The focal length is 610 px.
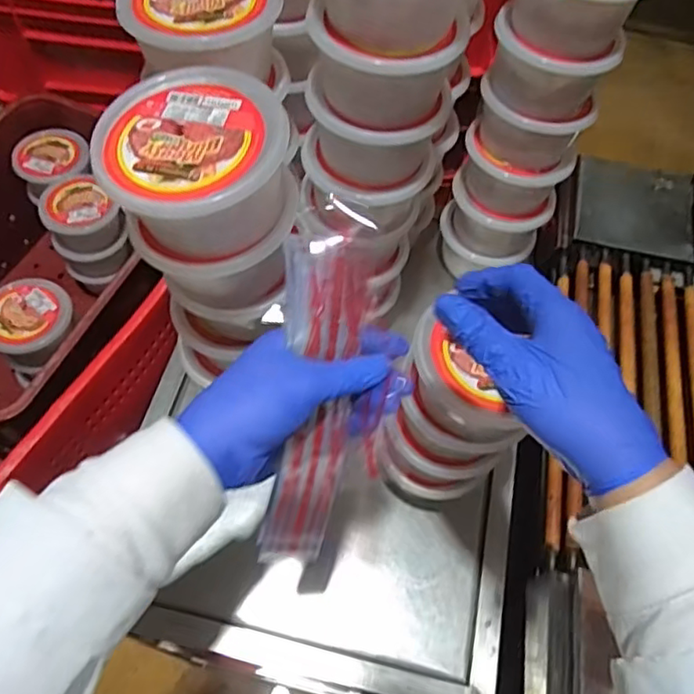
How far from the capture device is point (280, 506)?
14.93 inches

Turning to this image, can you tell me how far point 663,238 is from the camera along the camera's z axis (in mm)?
746

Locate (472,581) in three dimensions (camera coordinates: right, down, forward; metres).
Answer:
(0.126, 0.235, 0.610)

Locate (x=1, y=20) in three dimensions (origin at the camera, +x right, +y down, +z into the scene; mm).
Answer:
(-657, -621, 1161)

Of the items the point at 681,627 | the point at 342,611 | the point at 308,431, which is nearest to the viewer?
the point at 681,627

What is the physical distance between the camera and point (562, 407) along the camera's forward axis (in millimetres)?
303

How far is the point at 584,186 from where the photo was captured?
0.782m

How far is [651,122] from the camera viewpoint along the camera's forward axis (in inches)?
90.82

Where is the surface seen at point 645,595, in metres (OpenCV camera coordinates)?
(0.139, 0.116, 0.284)

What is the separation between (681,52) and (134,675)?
2.523m

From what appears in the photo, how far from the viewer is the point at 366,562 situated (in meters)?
0.615

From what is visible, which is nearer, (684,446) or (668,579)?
(668,579)

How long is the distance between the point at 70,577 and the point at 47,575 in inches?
0.40

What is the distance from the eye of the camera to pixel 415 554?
619 mm

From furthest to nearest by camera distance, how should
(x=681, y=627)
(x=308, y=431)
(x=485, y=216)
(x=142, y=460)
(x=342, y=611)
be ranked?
(x=485, y=216) → (x=342, y=611) → (x=308, y=431) → (x=142, y=460) → (x=681, y=627)

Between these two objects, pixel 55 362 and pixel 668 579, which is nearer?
pixel 668 579

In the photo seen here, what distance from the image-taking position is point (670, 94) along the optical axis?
88.07 inches

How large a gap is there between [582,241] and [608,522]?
528 millimetres

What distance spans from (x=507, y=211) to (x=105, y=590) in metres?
0.577

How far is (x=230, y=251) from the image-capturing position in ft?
1.315

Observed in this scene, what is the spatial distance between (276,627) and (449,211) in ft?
1.697

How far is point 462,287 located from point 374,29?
187mm

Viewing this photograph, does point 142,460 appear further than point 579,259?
No
